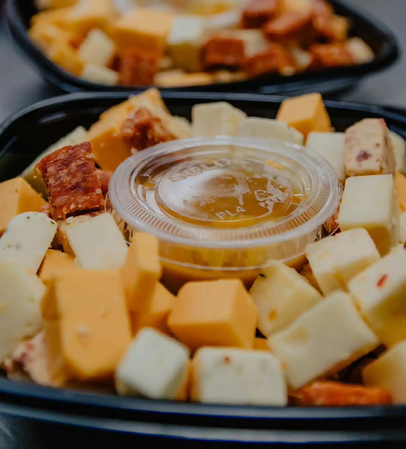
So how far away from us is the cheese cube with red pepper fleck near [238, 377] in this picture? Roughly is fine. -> Approx. 20 centimetres
